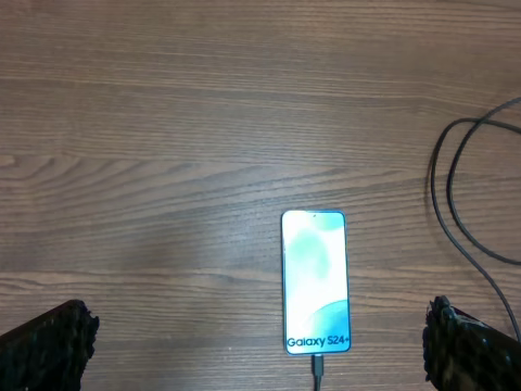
(1) How far away is the phone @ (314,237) from the hand's fingertips?
(1) 317 mm
(2) 465 mm
(3) 217 mm
(4) 148 mm
Solution: (1) 317 mm
